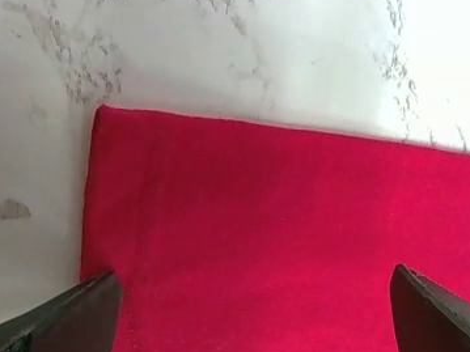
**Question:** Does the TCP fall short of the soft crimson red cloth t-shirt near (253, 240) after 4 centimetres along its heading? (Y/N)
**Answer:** N.

